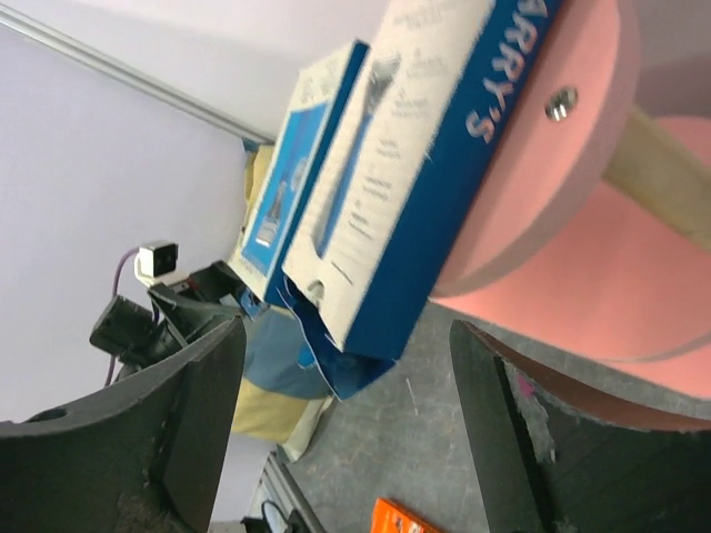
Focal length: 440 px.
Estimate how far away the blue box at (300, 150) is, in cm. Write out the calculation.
True size ≈ 19.2 cm
Opposite edges: (253, 292), (332, 54)
Size in pixels = sqrt((332 - 253)^2 + (292 - 54)^2) = 251 px
Distance = focal length * true size / size in pixels = 440 * 19.2 / 251 = 33.7 cm
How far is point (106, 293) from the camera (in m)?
0.901
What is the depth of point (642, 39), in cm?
35.9
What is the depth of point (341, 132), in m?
0.274
